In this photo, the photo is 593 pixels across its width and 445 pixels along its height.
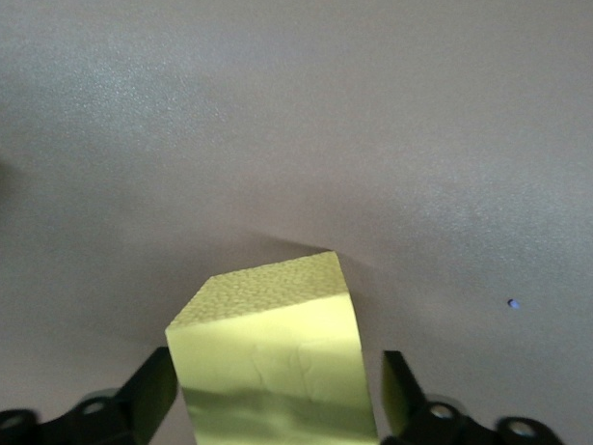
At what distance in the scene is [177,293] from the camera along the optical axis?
0.177 meters

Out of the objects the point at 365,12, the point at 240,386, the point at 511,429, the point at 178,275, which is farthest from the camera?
the point at 178,275

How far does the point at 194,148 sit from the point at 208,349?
0.295 ft

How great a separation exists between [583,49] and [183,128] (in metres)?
0.173

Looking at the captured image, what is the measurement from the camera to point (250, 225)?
0.171 m

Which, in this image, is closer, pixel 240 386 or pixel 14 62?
pixel 240 386

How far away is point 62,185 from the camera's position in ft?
0.561

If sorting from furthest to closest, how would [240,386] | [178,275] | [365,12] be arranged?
[178,275], [365,12], [240,386]

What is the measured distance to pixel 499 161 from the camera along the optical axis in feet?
0.536

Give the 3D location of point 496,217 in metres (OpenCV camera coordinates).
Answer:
(0.091, -0.002, 0.167)

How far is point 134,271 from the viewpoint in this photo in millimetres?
176

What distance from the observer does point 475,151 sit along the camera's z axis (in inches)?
6.42

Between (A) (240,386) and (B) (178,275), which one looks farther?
(B) (178,275)

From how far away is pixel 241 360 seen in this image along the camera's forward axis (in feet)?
0.383

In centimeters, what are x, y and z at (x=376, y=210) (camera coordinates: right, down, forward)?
(3.6, -0.5, 16.8)

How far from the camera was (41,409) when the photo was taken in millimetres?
189

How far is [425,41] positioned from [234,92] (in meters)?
0.083

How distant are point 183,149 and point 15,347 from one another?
13.1 centimetres

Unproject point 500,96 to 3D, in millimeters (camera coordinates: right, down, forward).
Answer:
(88, -54, 159)

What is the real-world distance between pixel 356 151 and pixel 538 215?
0.290 ft

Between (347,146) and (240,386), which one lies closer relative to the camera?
(240,386)

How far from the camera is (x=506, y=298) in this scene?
173 mm

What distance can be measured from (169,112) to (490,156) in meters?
0.142
